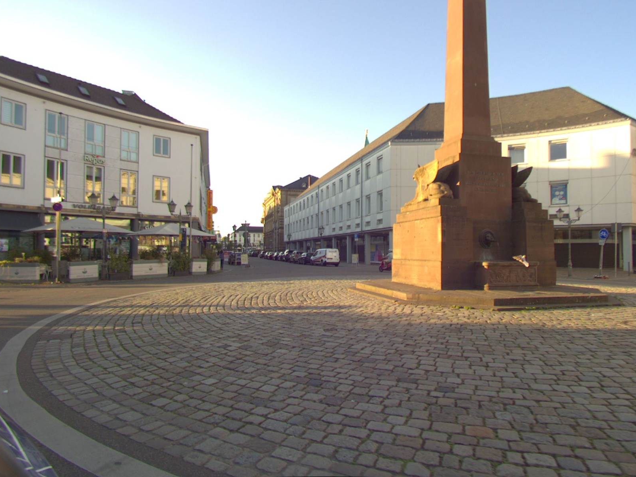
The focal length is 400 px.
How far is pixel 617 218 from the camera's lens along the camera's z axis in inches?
1209

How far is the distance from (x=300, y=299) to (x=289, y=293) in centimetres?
142

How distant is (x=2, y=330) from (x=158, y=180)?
2501 centimetres

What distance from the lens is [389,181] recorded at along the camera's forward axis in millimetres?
37204

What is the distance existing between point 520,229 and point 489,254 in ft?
3.67

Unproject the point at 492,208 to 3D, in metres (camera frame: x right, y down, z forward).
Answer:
(4.88, -0.81, 10.97)

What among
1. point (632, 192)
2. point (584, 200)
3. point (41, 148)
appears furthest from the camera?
point (584, 200)

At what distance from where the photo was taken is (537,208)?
10961 millimetres

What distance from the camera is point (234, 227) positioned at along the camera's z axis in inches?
1730

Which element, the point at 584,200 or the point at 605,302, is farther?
the point at 584,200

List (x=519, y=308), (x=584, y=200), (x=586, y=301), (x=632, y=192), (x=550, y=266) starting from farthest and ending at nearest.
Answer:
(x=584, y=200), (x=632, y=192), (x=550, y=266), (x=586, y=301), (x=519, y=308)

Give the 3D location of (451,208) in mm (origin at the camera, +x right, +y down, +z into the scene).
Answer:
(3440, -744, 10133)

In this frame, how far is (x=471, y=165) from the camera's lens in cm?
1086

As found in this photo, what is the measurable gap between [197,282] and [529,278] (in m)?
15.2

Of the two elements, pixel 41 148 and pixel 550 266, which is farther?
pixel 41 148

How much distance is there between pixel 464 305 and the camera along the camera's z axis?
27.7 ft

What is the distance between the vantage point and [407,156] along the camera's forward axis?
37.1m

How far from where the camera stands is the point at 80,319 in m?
9.15

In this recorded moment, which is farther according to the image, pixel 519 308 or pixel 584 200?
pixel 584 200

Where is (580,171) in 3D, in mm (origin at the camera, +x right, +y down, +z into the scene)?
(21715, -5412, 32307)

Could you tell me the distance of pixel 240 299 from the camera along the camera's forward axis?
11678 millimetres

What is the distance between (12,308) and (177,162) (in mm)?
22733

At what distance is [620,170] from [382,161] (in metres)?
19.3
